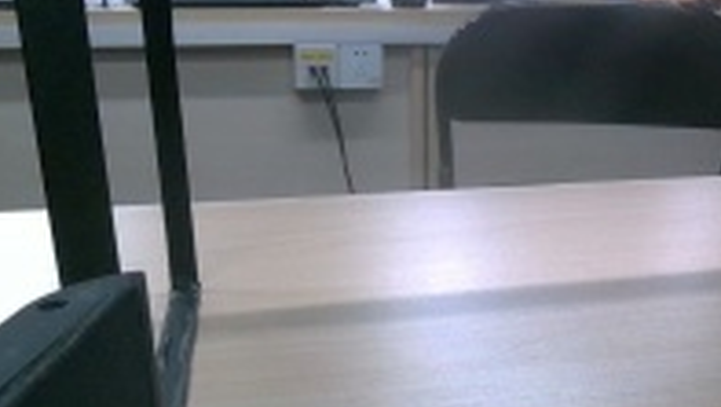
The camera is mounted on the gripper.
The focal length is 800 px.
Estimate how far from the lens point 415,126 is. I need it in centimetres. 161.6
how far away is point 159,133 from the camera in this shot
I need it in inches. 16.0
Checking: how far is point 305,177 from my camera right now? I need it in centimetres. 161.7
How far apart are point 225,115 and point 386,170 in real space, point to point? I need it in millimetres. 330
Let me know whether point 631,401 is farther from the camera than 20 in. Nope
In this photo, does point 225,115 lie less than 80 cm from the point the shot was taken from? Nope
